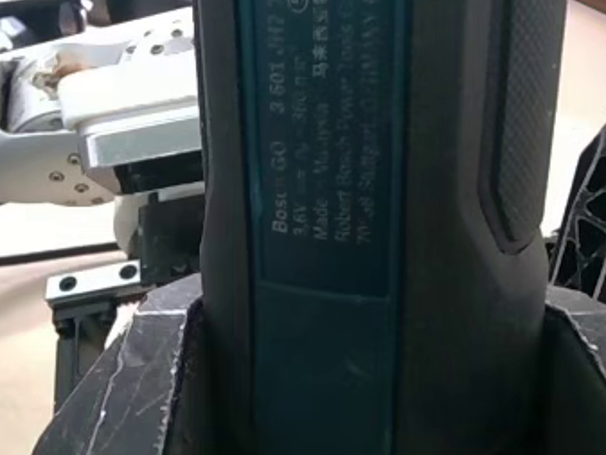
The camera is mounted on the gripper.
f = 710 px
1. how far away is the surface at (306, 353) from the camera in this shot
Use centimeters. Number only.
6.9
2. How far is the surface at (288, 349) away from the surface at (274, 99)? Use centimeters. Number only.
2.4
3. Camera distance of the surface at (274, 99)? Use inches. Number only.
2.5
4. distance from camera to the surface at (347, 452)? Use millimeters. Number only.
72
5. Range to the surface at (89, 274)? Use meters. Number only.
0.220
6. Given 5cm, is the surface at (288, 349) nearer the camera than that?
nope
